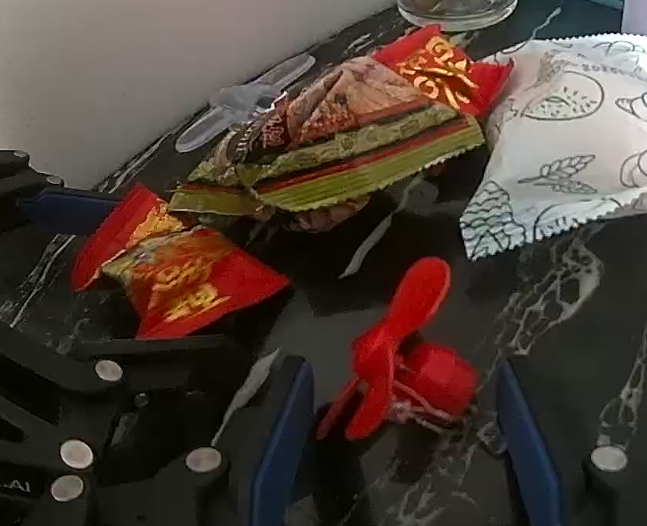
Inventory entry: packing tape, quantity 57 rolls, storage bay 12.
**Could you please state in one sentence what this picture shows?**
The picture shows a black and blue gripper over a dark marbled surface that holds several wrapped packets and a red plastic object with propeller-like blades.

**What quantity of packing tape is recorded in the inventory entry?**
The recorded quantity is 57 rolls.

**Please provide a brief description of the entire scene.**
A dark surface with pale marble-like veins holds red wrapped packets, a larger green and brown packet, and a white packet printed with line drawings. A red plastic item with blades lies near the blue-tipped jaws of a black gripper. A clear plastic item and the base of a transparent container are visible towards the back, beside a pale wall.

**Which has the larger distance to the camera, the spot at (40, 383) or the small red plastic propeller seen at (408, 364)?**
the small red plastic propeller seen at (408, 364)

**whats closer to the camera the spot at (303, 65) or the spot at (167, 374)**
the spot at (167, 374)

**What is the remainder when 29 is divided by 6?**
The remainder is 5.

